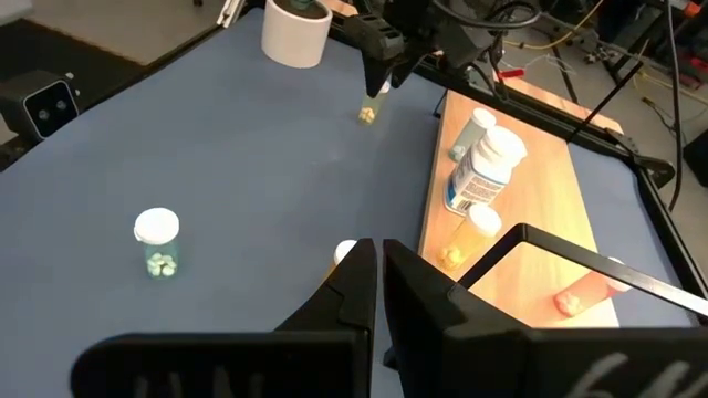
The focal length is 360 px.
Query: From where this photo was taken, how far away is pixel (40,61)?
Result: Around 150.6 centimetres.
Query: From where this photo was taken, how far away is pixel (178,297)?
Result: Around 27.2 centimetres.
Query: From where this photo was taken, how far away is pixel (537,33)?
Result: Around 385.9 centimetres.
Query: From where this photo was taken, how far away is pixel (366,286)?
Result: Around 7.4 centimetres.
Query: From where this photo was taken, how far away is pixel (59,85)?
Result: Around 31.3 centimetres.
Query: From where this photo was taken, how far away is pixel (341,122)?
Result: Around 48.1 centimetres.
